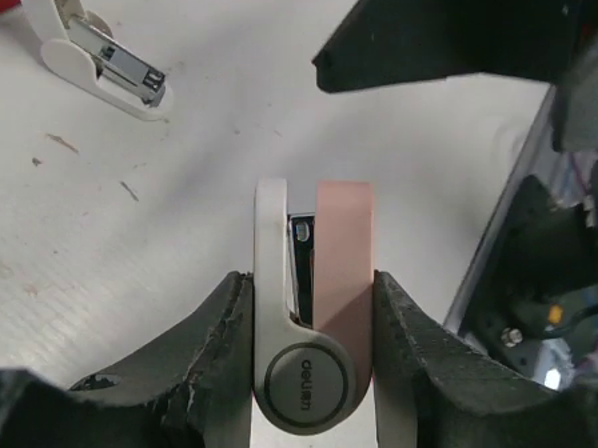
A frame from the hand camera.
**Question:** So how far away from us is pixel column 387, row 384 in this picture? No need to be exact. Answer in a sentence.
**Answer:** In this image, the depth of pixel column 387, row 384 is roughly 4 in.

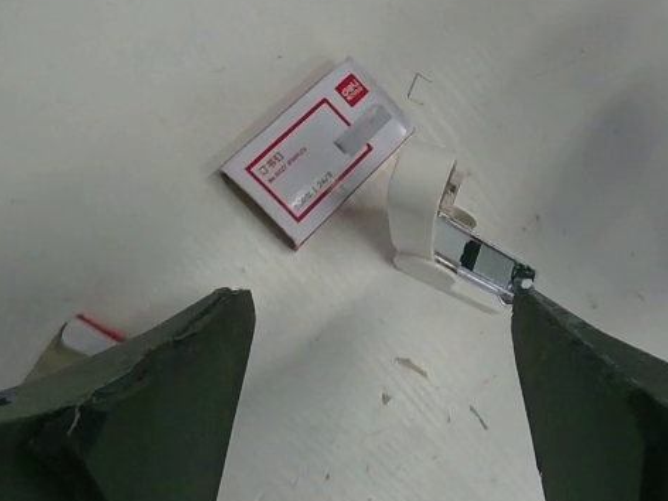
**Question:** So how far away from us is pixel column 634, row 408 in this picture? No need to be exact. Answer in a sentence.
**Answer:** In this image, the depth of pixel column 634, row 408 is roughly 3 in.

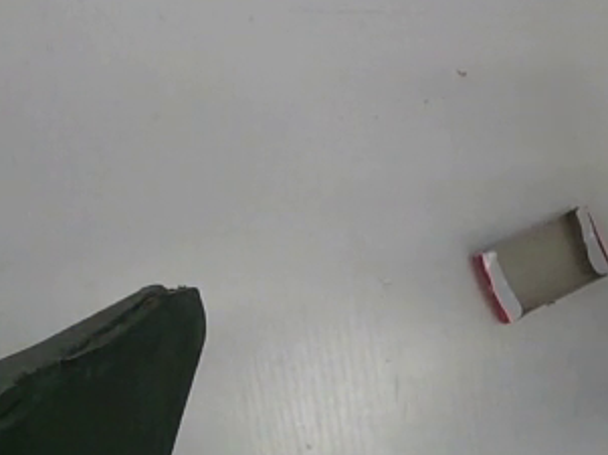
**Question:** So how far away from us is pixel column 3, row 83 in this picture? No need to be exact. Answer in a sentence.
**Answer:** In this image, the depth of pixel column 3, row 83 is roughly 14 in.

